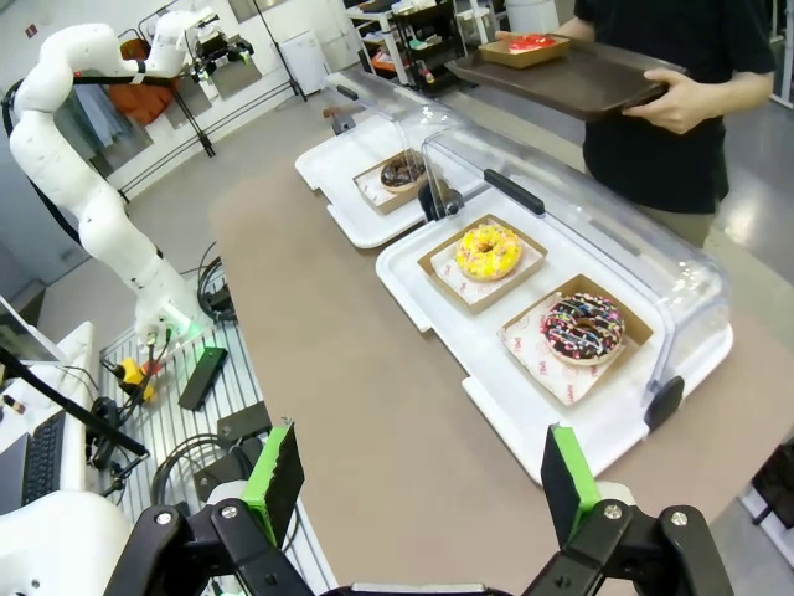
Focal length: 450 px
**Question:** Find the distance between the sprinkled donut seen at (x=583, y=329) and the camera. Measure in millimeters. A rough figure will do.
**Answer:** Estimated at 485 millimeters.

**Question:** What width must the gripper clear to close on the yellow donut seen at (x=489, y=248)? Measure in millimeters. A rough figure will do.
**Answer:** 93 millimeters or so.

